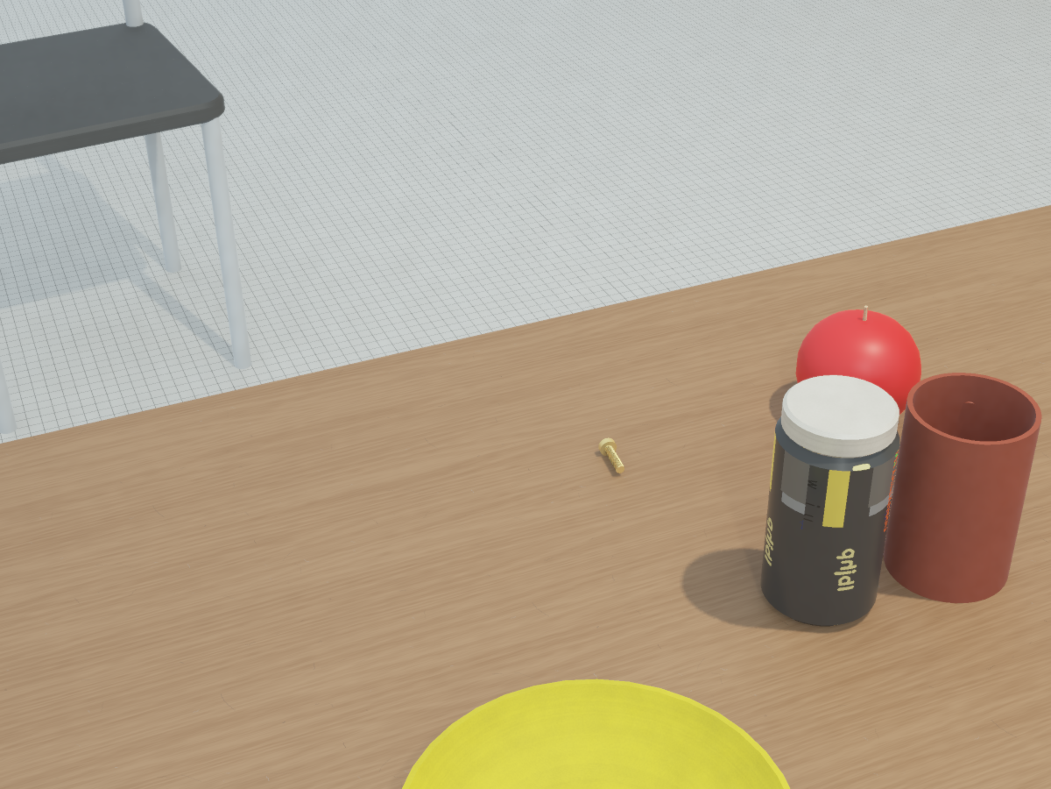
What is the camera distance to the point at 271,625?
0.850 meters

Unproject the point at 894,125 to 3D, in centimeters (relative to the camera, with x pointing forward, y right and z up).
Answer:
(323.3, 80.3, 58.4)

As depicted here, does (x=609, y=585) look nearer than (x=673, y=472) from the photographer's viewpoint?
Yes

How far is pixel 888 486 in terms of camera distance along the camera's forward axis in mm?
798

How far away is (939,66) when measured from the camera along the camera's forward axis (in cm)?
352.8

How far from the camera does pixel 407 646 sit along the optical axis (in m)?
0.834

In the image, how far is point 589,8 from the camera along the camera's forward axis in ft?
12.826

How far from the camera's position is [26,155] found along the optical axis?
2.079 metres

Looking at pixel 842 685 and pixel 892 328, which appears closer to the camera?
pixel 842 685

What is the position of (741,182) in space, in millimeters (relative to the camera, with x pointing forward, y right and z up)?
(3000, 436, 427)

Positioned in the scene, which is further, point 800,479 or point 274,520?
point 274,520

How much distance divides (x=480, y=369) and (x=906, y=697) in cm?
41.0

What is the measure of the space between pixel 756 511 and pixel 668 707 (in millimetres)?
216

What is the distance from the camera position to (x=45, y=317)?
2.576m

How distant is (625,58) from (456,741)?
9.983ft

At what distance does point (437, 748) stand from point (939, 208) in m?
2.389

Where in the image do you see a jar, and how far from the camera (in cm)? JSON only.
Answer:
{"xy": [829, 500], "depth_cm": 78.8}

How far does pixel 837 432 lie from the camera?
0.771m
